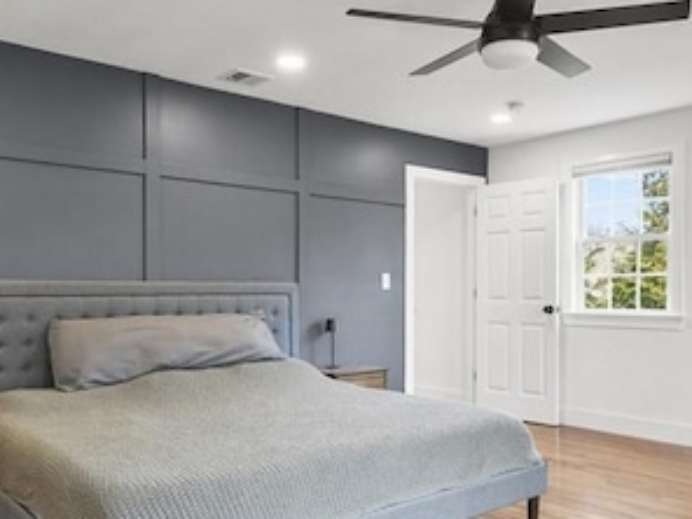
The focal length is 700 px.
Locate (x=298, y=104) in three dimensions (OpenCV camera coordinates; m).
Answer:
(-0.32, -1.11, 5.16)

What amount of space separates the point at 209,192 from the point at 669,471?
3.47m

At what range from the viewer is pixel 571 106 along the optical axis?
4.96 meters

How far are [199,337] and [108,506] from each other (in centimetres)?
199

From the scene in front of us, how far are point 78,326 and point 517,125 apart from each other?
11.6ft

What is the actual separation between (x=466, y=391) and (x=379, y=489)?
13.4 feet

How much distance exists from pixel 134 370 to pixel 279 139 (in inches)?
81.5

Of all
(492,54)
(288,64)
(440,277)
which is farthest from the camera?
(440,277)

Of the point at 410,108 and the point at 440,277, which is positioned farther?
the point at 440,277

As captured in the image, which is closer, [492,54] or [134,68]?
[492,54]

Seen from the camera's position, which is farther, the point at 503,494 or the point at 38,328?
the point at 38,328

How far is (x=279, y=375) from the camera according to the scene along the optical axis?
3.92 metres

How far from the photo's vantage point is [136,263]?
446 centimetres

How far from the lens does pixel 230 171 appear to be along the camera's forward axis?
4.88 meters

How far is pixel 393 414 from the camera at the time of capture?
308cm

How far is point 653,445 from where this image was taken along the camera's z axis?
4.91 m

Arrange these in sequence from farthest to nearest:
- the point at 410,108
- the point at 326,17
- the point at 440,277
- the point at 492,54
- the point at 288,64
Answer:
the point at 440,277
the point at 410,108
the point at 288,64
the point at 326,17
the point at 492,54

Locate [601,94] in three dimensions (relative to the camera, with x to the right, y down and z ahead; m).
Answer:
(1.74, -1.11, 4.65)

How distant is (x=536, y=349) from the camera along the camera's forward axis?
5742 millimetres

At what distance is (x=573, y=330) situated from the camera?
18.7 feet

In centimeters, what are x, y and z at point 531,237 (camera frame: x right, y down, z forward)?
(158, -18, 581)

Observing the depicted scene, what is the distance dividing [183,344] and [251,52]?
1.68 m

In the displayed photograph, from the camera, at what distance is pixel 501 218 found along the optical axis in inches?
239
